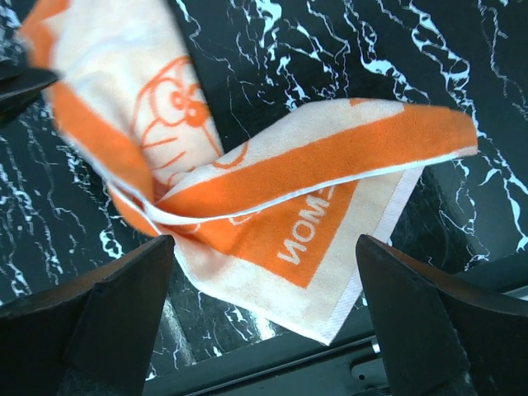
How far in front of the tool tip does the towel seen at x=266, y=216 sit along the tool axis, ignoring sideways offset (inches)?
About 5.4 inches
